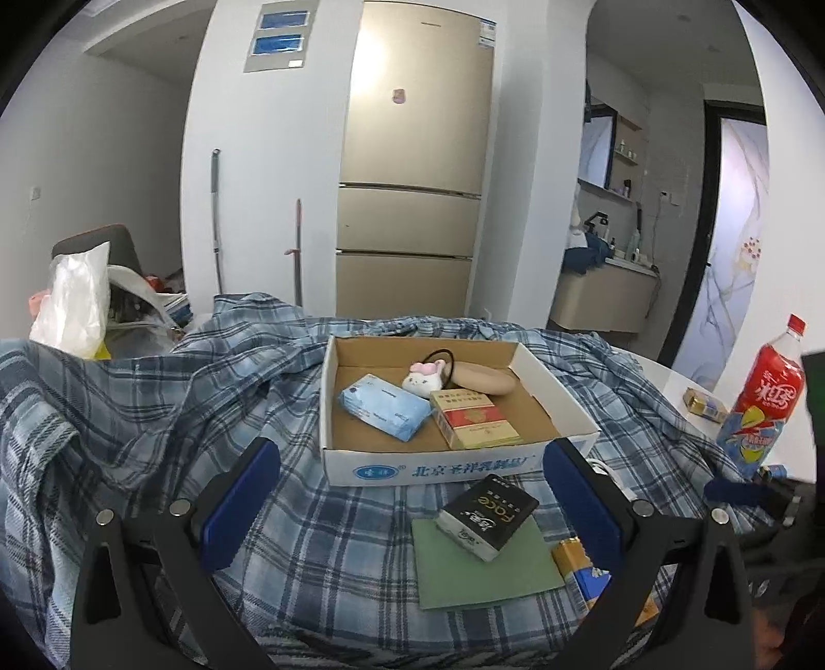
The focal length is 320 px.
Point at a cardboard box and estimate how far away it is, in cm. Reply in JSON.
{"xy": [359, 454], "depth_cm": 19.9}
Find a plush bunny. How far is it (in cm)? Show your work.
Pixel: (422, 380)
Opposite edges: (409, 368), (443, 383)
Span in the image = √((443 − 409)² + (383 − 368)²) = 37 px
Real span ≈ 3.9 cm
Distance = focal length × real span / span in the image = 320 × 3.9 / 37 = 33.7 cm
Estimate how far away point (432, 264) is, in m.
1.18
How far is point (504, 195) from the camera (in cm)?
139.5
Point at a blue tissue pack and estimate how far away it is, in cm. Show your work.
Pixel: (376, 401)
Opposite edges: (346, 387), (421, 424)
Span in the image = √((421 − 346)² + (424 − 387)²) = 84 px
Real span ≈ 7.7 cm
Distance = focal length × real span / span in the image = 320 × 7.7 / 84 = 29.3 cm
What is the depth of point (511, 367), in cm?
40.9
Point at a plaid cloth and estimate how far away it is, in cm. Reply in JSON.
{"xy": [245, 368], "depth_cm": 30.8}
